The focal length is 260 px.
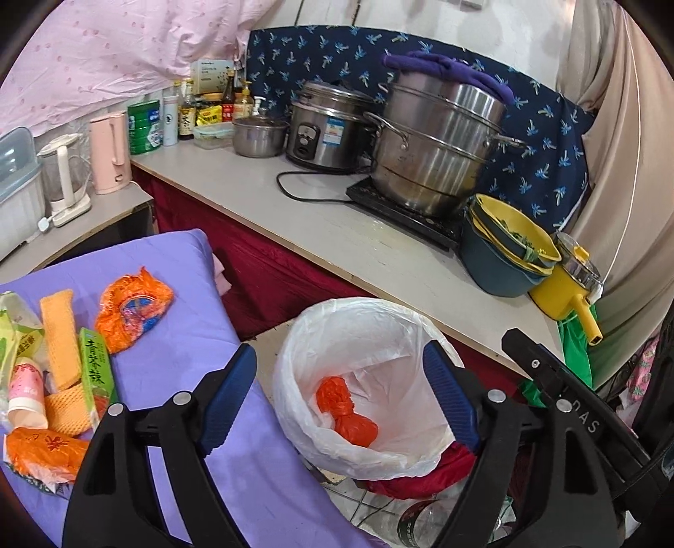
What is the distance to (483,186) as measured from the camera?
2.509 ft

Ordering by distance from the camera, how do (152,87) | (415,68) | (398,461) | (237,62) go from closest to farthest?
(398,461)
(415,68)
(152,87)
(237,62)

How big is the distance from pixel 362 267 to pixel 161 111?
0.882m

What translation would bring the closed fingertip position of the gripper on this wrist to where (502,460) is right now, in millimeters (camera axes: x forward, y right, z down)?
(-87, 43, 14)

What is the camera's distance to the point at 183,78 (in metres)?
0.697

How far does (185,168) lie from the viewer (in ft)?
1.938

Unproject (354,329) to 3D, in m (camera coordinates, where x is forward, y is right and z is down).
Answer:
(0.415, 0.027, 0.091)

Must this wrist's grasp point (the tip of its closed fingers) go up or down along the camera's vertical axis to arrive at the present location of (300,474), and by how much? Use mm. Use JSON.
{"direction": "down", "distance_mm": 181}

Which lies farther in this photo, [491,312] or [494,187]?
[494,187]

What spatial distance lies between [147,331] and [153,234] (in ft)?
1.575

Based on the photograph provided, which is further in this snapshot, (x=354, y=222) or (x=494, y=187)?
(x=494, y=187)

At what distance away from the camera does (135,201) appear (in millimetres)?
530

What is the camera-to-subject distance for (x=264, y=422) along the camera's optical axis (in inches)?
9.82

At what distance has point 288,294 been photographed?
2.207ft

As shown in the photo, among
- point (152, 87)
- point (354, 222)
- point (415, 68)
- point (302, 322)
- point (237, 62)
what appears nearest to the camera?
point (302, 322)

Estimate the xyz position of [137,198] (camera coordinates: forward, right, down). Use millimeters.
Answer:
(542, -559, -209)

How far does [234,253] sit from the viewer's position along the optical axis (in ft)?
2.171

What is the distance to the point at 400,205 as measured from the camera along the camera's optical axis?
55.7 centimetres

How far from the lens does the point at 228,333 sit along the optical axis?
32.3cm

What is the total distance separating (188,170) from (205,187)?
134mm

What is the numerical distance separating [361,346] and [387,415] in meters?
0.158

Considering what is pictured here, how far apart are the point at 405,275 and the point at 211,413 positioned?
0.414m

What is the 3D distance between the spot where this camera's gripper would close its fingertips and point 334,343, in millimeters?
303

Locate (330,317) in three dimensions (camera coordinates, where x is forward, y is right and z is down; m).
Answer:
(0.369, -0.010, 0.062)

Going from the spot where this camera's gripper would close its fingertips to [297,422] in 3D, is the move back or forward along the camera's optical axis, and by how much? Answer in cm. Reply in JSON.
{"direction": "forward", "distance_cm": 9.9}

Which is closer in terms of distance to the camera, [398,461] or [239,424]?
[398,461]

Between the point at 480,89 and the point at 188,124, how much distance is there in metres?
0.952
